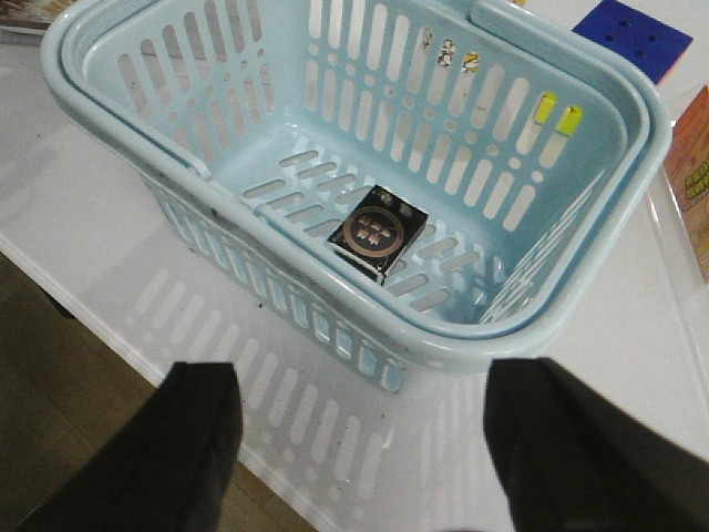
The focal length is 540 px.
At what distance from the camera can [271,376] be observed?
1.319ft

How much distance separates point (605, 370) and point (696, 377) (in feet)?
0.23

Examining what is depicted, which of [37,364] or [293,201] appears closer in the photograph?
[293,201]

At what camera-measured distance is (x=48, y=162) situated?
488 millimetres

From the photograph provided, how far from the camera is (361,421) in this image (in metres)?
0.39

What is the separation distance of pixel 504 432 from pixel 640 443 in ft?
0.08

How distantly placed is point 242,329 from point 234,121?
0.18 meters

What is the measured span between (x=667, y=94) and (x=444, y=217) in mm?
302

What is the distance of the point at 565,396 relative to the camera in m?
0.10

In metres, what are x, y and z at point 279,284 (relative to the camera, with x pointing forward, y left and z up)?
(0.351, 0.046, -0.020)

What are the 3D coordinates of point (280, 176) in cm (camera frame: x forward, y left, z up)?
(48.9, 6.3, 6.8)

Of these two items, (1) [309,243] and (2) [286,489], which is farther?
(2) [286,489]

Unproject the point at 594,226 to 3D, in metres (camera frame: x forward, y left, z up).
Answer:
(0.261, -0.116, 0.013)

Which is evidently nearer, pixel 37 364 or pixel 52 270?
pixel 52 270

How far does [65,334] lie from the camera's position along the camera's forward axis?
1257 mm

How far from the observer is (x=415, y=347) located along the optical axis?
0.23 m

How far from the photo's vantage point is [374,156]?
0.49 metres

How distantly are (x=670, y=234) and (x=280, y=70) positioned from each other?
1.222 ft

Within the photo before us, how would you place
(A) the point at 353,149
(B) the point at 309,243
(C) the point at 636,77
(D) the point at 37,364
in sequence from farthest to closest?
(D) the point at 37,364, (A) the point at 353,149, (C) the point at 636,77, (B) the point at 309,243

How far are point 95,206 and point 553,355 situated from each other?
39.5cm

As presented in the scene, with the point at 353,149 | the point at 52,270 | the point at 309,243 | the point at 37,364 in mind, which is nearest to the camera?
the point at 309,243

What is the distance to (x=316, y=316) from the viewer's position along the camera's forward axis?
351mm

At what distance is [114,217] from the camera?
462 millimetres
